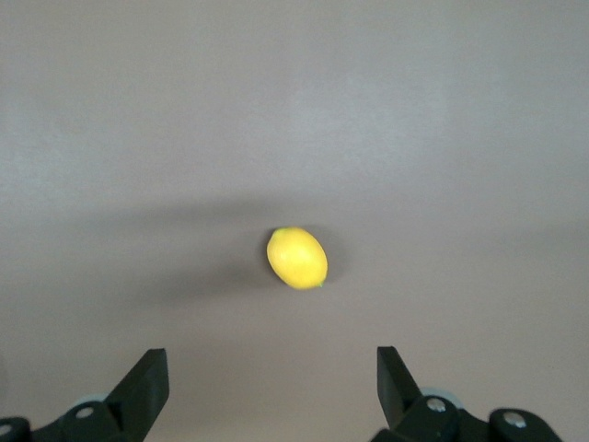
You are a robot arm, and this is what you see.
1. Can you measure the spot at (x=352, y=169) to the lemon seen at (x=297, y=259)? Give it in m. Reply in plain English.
My estimate is 0.130 m.
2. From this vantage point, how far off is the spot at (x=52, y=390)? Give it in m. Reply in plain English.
It's about 0.481 m away.
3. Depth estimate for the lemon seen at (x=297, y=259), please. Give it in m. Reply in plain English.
The camera is 0.403 m from the lemon seen at (x=297, y=259).
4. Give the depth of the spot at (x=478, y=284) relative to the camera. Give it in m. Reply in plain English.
Close to 0.470 m.
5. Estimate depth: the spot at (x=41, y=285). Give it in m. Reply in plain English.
About 0.454 m from the camera.
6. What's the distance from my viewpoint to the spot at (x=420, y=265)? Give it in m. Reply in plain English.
0.463 m, roughly.
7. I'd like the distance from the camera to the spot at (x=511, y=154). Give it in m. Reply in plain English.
Around 0.441 m.
